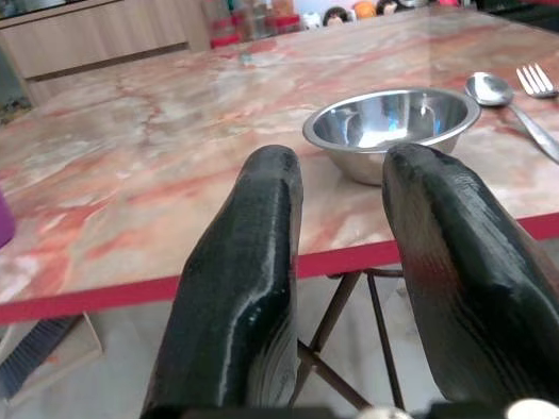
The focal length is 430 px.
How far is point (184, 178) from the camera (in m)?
0.410
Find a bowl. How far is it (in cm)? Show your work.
Location: (389, 126)
Opposite edges: (329, 157), (463, 94)
Span in the image = sqrt((463 - 329)^2 + (157 - 94)^2) = 148 px
True span: about 11.0 cm
Distance from the camera = focal length * true span / span in the image = 430 * 11.0 / 148 = 32.0 cm
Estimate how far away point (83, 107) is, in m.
0.799
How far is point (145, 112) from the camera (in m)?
0.680
